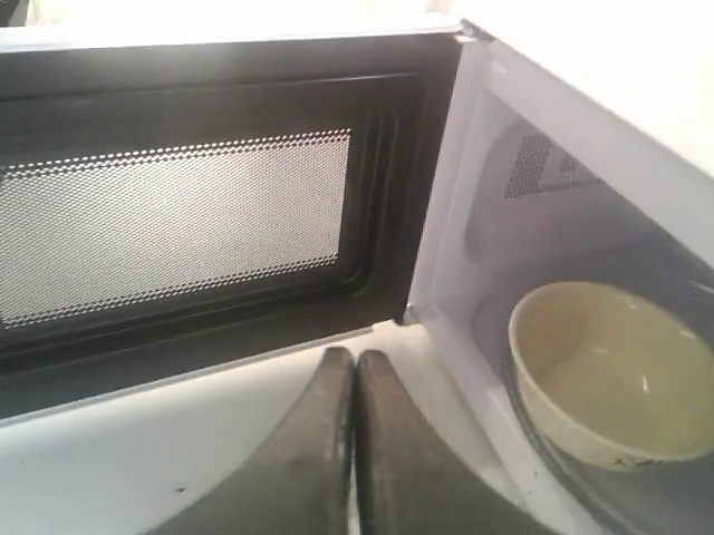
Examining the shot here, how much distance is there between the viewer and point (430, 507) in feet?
0.210

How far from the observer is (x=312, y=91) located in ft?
1.008

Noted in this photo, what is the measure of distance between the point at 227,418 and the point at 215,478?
0.047 m

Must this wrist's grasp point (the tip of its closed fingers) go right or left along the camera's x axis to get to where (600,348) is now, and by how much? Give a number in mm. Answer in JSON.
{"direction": "right", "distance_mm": 182}

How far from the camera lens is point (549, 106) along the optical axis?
29.5 centimetres

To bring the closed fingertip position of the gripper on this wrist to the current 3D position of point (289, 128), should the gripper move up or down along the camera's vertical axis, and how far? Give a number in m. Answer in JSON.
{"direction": "up", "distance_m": 0.099}

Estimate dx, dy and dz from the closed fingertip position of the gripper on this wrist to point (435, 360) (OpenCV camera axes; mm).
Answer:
(69, 68, 349)

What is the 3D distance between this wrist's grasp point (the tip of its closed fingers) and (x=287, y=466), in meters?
0.048

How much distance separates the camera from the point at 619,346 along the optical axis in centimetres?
40.2

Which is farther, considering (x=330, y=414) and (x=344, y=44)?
(x=344, y=44)

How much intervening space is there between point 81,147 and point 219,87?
7.8cm

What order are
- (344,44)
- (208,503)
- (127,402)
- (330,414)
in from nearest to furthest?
(208,503) < (330,414) < (344,44) < (127,402)

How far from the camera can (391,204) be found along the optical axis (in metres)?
0.379

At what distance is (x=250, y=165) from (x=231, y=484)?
279mm

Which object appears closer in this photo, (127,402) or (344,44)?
(344,44)

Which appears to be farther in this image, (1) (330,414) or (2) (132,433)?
(2) (132,433)

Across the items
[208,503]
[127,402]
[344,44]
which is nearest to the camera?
[208,503]

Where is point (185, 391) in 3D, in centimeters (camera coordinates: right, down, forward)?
(-13.0, 11.4, 42.5)

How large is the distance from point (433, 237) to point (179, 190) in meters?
0.185

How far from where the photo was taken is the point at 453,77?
1.075ft

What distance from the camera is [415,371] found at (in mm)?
458

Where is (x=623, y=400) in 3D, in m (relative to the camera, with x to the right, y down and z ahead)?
(0.184, 0.108, 0.382)

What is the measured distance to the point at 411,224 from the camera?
15.53 inches

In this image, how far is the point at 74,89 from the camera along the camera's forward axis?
0.268 m

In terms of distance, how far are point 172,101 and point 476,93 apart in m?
0.177

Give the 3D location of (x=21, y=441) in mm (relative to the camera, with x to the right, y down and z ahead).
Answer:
(-231, 137, 384)

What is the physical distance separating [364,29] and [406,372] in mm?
277
